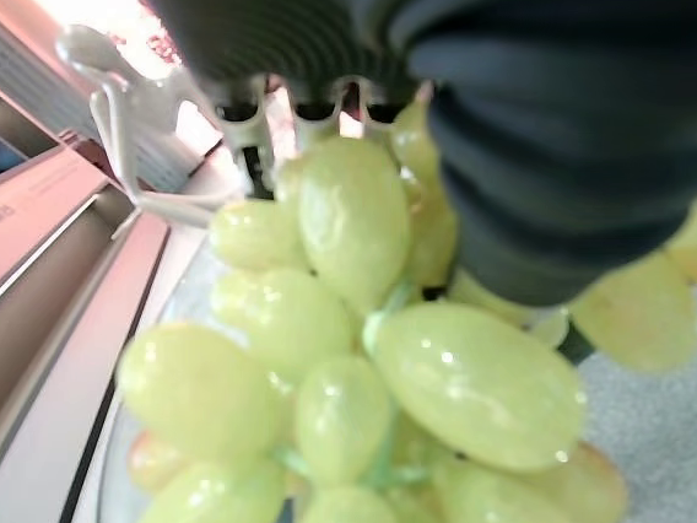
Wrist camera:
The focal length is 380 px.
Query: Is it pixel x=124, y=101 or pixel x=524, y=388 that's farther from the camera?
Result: Pixel x=124, y=101
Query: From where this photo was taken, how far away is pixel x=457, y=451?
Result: Approx. 3.2 in
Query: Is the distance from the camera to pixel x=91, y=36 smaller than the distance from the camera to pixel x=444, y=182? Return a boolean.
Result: False
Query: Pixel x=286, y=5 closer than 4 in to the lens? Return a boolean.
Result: True
